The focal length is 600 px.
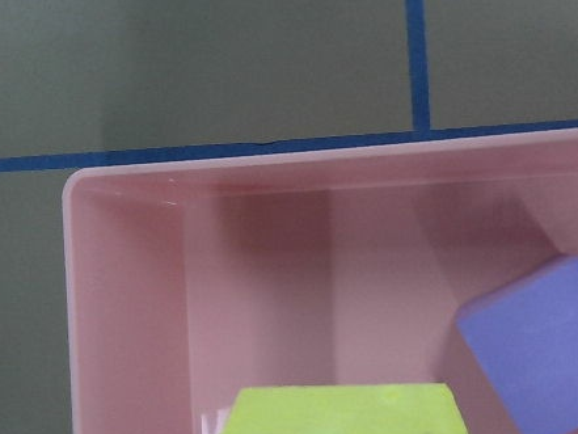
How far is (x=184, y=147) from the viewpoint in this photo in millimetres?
387

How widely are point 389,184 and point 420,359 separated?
99 mm

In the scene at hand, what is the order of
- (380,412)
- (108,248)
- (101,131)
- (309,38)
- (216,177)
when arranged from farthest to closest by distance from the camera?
(101,131) > (309,38) > (108,248) > (216,177) > (380,412)

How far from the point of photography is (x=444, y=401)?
0.118 metres

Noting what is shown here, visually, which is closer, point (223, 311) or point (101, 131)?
point (223, 311)

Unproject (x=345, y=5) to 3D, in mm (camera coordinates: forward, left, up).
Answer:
(352, -33, 124)

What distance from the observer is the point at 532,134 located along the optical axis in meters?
0.225

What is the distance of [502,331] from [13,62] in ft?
1.208

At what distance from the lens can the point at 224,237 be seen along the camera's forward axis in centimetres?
37.5

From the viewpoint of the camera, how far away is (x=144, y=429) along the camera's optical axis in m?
0.339

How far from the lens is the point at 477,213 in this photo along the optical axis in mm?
327

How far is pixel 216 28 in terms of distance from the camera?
378 millimetres

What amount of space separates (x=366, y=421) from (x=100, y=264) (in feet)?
0.750

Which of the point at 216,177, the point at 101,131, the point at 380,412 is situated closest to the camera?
the point at 380,412

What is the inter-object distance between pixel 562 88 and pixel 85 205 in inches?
9.99

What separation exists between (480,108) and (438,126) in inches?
0.95

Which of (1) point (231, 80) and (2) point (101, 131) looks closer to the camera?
(1) point (231, 80)

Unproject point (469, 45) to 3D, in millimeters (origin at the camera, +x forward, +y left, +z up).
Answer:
(330, -99, 94)

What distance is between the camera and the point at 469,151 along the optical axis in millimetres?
241

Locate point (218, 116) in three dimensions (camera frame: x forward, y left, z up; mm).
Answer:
(378, 44, 63)

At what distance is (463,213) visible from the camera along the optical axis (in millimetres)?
329

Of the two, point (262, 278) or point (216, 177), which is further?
point (262, 278)

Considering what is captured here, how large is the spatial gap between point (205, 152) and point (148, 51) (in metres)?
0.078
